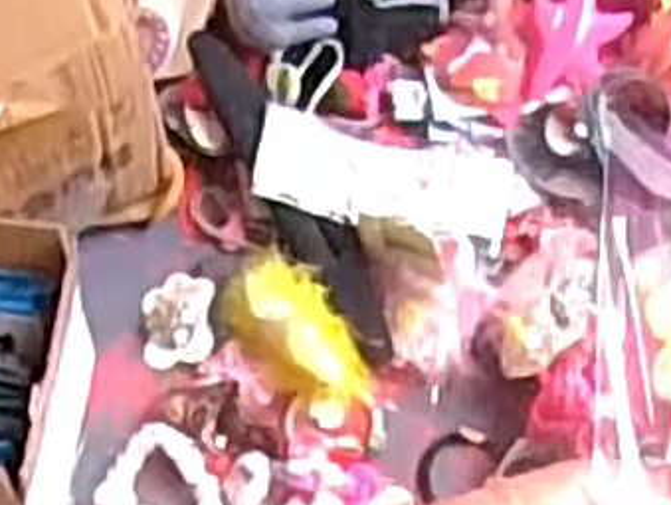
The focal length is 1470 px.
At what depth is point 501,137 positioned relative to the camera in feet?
2.921

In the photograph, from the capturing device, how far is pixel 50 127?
747 mm

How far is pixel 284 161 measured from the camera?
87.1 centimetres

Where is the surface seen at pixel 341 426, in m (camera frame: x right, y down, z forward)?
(0.003, 0.097, 0.817)

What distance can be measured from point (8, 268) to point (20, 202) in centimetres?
3.8

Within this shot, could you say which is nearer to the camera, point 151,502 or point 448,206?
point 151,502

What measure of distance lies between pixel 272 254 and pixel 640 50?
258 mm

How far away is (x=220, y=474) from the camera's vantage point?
804 millimetres

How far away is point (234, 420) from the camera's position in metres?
0.813

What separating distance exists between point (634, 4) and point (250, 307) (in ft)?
1.000

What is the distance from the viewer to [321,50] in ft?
2.949

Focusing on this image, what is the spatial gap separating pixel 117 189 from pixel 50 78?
0.491ft

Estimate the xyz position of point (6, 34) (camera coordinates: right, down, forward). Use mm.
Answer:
(-156, -104, 696)

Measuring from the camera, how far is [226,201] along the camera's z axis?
0.903 metres

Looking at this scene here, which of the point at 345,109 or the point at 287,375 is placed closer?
the point at 287,375

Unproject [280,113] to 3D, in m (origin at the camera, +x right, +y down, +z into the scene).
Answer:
(-0.034, -0.084, 0.891)

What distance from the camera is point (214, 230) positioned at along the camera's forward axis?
901 mm

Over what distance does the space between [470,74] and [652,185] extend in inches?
5.00

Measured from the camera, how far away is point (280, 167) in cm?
86.8

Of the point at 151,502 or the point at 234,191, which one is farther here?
the point at 234,191

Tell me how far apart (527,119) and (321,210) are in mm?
140
